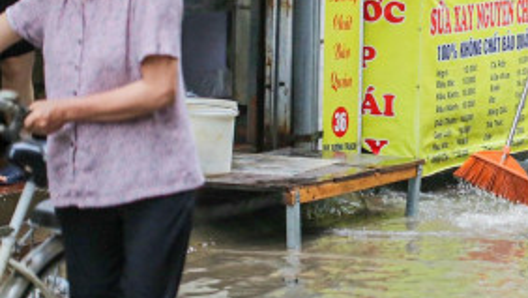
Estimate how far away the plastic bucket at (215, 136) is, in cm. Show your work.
Edges: (210, 98), (222, 174)
True size ~ 34.6 cm
Size in the image = sqrt((222 - 210)**2 + (174 - 98)**2) = 77 px
Focal length ~ 3500 px
Distance = focal length * true size / size in the image = 3500 * 34.6 / 77 = 1572.7 cm
